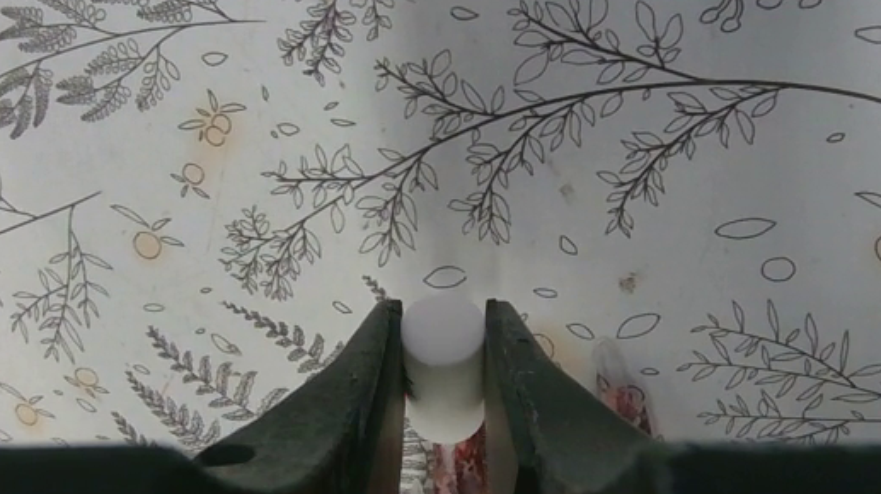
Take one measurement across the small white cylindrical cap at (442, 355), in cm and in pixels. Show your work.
Physical span: about 2.8 cm
Edge pixels: (442, 293), (442, 442)
Span in the image = 442 - 293 = 149 px
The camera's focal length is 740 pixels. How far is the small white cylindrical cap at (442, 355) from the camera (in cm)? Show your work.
Depth = focal length * physical span / span in the image = 740 * 2.8 / 149 = 13.9 cm
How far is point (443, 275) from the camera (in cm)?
17.3
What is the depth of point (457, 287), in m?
0.174
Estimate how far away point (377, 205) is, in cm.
17.2
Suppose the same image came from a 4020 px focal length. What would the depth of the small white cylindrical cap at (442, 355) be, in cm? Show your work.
Depth = focal length * physical span / span in the image = 4020 * 2.8 / 149 = 75.5 cm
